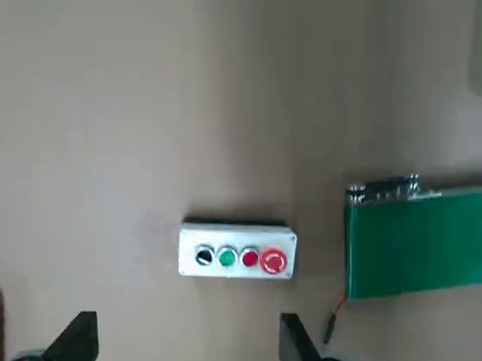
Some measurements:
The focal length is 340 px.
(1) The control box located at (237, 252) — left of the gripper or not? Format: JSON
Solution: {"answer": false}
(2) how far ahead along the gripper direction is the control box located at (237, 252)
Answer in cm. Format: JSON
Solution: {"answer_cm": 32.7}
